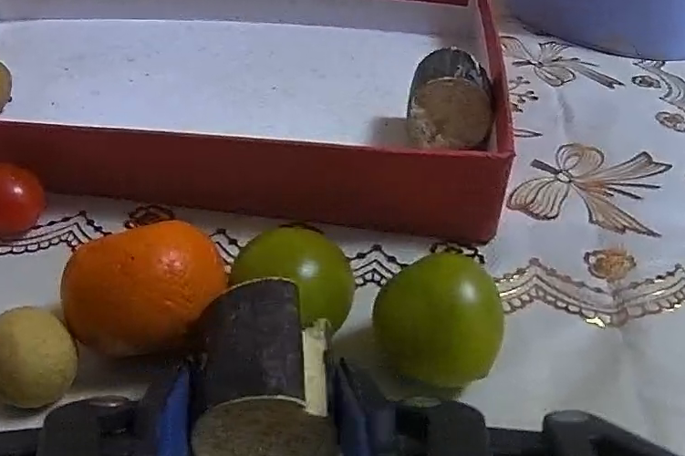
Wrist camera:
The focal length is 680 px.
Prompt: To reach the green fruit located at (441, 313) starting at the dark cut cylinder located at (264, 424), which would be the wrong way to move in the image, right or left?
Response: Left

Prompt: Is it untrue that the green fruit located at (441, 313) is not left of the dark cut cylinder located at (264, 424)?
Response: No

